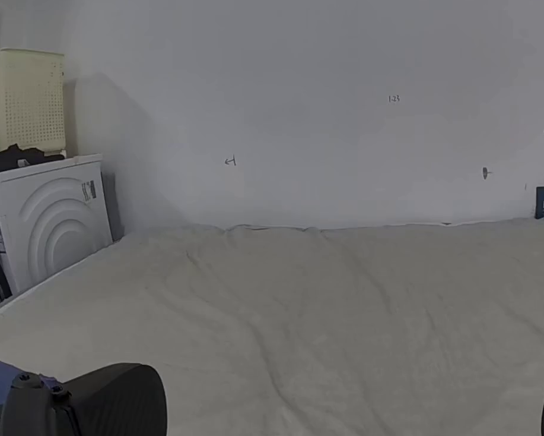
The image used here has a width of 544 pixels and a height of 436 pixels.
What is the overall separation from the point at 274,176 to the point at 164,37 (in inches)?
31.20

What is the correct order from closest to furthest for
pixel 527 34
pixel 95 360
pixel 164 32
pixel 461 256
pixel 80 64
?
pixel 95 360
pixel 461 256
pixel 527 34
pixel 164 32
pixel 80 64

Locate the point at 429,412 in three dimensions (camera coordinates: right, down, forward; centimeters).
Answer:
(17.9, 24.6, 34.2)

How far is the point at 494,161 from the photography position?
1043 millimetres

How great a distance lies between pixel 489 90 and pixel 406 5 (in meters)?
0.45

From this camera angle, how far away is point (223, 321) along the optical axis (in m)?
0.63

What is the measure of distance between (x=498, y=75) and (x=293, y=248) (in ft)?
3.17

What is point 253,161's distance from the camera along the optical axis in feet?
4.33

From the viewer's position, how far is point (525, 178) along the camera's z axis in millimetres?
1016

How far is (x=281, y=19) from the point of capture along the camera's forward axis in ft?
3.80

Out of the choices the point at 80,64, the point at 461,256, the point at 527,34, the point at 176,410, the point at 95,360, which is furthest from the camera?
the point at 80,64

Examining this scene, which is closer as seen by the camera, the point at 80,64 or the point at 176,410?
the point at 176,410

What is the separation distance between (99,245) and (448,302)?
1.38 m

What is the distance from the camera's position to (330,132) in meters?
1.20

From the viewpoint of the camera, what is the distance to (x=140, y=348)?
562mm

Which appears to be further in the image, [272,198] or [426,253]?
[272,198]

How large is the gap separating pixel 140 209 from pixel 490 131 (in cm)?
152.6

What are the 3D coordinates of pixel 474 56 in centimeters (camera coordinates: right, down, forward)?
(70.8, -59.8, 97.6)

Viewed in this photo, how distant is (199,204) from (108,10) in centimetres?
107.6

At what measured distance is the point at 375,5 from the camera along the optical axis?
1.04 metres

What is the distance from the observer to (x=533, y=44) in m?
0.88

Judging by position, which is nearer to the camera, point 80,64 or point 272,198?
point 272,198

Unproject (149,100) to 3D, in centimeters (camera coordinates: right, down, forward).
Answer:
(-56.0, -49.9, 140.3)
